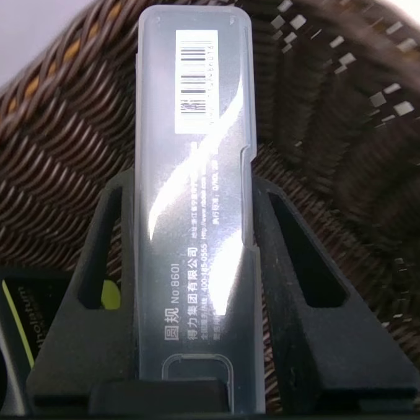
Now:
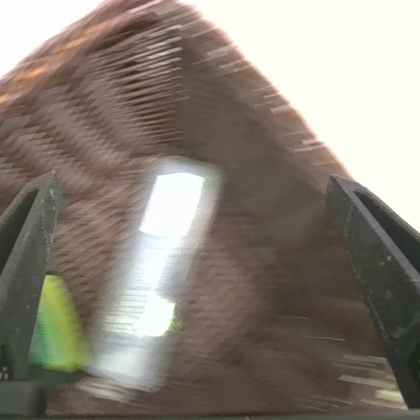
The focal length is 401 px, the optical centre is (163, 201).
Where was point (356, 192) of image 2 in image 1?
on the gripper
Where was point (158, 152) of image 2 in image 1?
hidden
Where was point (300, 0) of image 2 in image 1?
out of view
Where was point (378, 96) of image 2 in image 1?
out of view
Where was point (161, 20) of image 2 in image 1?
out of view
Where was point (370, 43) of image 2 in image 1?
out of view
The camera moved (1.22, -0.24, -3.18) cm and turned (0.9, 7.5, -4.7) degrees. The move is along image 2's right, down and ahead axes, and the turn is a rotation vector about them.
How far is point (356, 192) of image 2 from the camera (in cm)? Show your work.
Match in image 1: it moves with the camera, so can't triangulate
Estimated depth ≈ 11.5 cm
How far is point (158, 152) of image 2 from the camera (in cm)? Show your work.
Match in image 1: hidden, so can't triangulate
Estimated depth ≈ 27.0 cm
